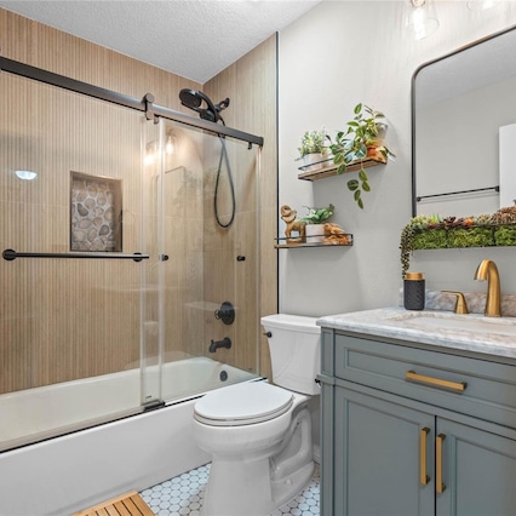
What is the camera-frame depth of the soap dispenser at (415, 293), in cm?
150.4
